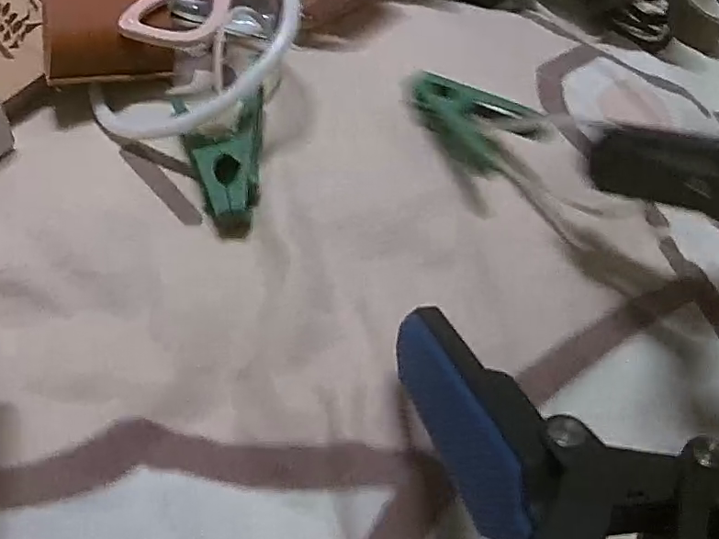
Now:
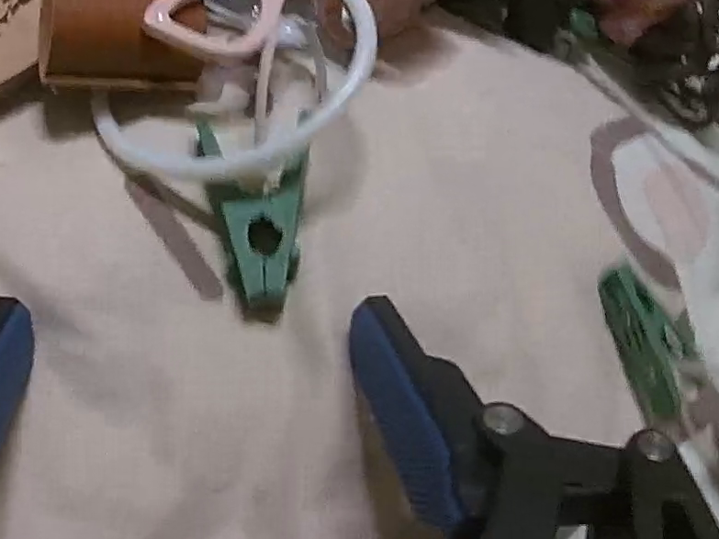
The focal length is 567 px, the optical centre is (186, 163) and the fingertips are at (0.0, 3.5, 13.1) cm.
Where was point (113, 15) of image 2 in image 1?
[94, 26]
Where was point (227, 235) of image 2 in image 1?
[200, 175]
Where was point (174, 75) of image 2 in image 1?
[154, 68]
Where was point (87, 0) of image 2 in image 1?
[75, 19]
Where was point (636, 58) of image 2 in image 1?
out of view
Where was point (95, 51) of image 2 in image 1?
[85, 55]
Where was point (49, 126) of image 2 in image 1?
[59, 119]
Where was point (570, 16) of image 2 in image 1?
out of view
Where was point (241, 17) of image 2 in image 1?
[200, 15]
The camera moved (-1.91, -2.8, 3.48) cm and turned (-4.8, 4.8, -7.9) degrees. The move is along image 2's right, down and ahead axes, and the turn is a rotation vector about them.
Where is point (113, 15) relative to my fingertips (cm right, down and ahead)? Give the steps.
Match in image 1: (94, 26)
Lens distortion: small
Without the rotation = (94, 26) rotated by (4.8, -4.8, 7.9) degrees = (66, -43)
Shift in y = -43 - 15 = -58 px
Pixels from centre = -43 - 163 = -206 px
Depth = (focal length × move down - pixels from centre × move ahead) / shift = (567 × (-2.8) - (-206) × 3.48) / (-58) = (-1587.6 - (-716.88)) / (-58) = -870.72 / (-58) = 15.0 cm
Right of the camera ≈ -2.0 cm
Down from the camera ≈ -4.1 cm
From the fingertips = (right, down, depth) - fingertips = (-2.0, -4.1, 15.0) - (0.0, 3.5, 13.1) = (-2.0, -7.6, 1.9) cm
Between the fingers? no
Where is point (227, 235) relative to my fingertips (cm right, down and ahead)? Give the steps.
Match in image 1: (200, 175)
Lens distortion: small
Without the rotation = (200, 175) rotated by (4.8, -4.8, 7.9) degrees = (154, 126)
Shift in y = 126 - 235 = -109 px
Pixels from centre = 126 - 163 = -37 px
Depth = (focal length × move down - pixels from centre × move ahead) / shift = (567 × (-2.8) - (-37) × 3.48) / (-109) = (-1587.6 - (-128.76)) / (-109) = -1458.84 / (-109) = 13.4 cm
Right of the camera = (x - centre x) × depth / focal length = (227 - 186) × 13.4 / 567 = 1.0 cm
Down from the camera = (y - centre y) × depth / focal length = (235 - 163) × 13.4 / 567 = 1.7 cm
From the fingertips = (right, down, depth) - fingertips = (1.0, 1.7, 13.4) - (0.0, 3.5, 13.1) = (1.0, -1.8, 0.3) cm
Between the fingers? maybe
